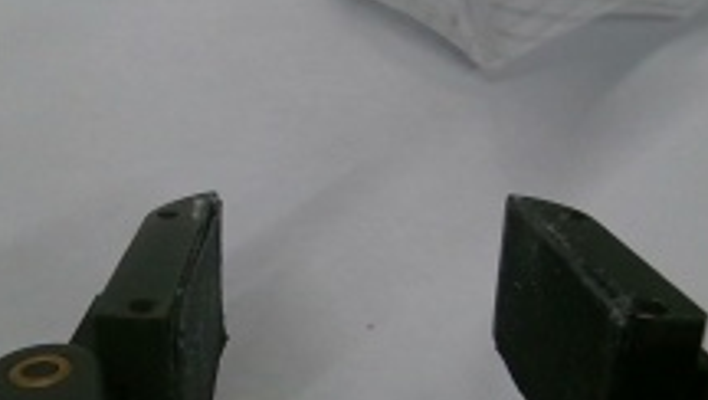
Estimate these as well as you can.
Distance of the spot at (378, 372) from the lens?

about 13.1 centimeters

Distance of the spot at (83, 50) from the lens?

about 14.8 centimeters

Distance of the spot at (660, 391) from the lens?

about 7.4 centimeters

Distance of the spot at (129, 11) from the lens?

about 15.5 centimeters

